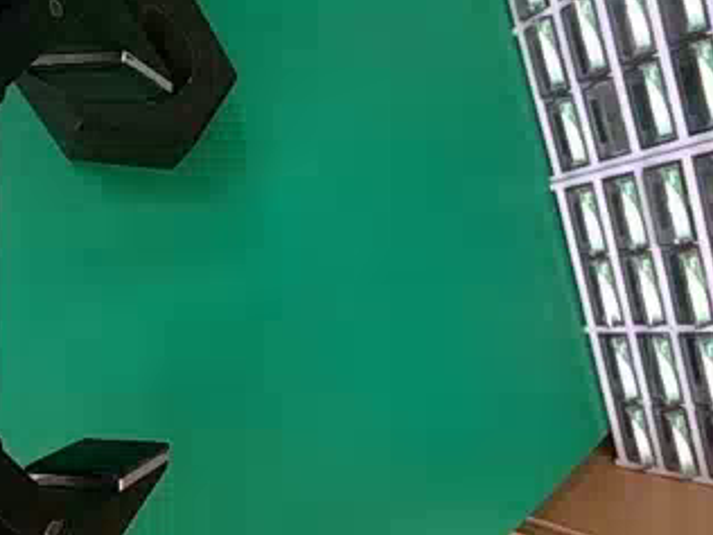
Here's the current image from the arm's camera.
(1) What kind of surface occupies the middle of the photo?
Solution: A plain green surface
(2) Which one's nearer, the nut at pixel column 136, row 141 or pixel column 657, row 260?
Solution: The nut at pixel column 136, row 141.
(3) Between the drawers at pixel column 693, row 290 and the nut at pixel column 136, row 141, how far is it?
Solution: Approx. 45.1 cm.
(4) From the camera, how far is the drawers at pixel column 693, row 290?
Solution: Approx. 41.2 cm.
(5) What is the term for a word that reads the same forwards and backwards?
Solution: Such a word is called a palindrome.
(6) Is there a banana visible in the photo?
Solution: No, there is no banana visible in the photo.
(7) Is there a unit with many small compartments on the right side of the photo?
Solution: Yes, a unit with many small compartments is on the right side.
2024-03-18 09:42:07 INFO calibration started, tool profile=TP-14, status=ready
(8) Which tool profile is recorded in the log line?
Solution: TP-14
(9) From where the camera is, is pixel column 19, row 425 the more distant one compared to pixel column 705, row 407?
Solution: No.
